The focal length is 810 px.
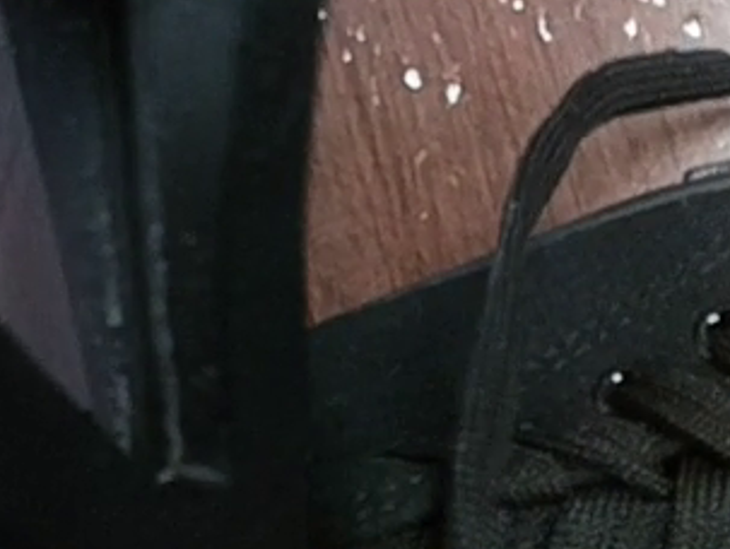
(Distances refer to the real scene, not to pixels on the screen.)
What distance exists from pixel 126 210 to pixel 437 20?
0.425ft

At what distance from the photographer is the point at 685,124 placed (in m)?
0.152

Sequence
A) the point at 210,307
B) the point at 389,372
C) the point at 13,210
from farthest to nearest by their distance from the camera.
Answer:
the point at 13,210 → the point at 389,372 → the point at 210,307

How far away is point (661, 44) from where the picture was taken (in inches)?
6.17

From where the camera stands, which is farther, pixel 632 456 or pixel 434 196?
pixel 434 196

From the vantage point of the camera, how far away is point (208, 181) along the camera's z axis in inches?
2.19

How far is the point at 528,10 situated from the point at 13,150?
139mm

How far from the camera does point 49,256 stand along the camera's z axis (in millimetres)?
192

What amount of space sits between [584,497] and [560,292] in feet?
0.113

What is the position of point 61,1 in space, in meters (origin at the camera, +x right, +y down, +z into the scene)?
(-0.026, -0.023, 0.063)

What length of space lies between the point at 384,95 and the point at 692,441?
0.345 ft

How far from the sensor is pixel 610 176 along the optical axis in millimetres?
155

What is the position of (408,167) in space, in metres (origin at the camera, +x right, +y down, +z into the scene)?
(0.009, -0.022, 0.169)

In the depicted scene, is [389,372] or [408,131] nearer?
[389,372]

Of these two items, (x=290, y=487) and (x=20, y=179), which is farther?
(x=20, y=179)

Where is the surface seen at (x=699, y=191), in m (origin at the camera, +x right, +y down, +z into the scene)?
(0.053, -0.012, 0.120)

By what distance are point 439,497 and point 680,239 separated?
0.173 ft

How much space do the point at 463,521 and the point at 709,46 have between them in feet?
0.369

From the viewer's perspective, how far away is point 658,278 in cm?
11.4

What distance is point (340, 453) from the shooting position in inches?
4.65

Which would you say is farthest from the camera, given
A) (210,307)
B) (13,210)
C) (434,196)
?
(13,210)

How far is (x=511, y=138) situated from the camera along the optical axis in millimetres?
163

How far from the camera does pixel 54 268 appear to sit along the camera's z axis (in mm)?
191
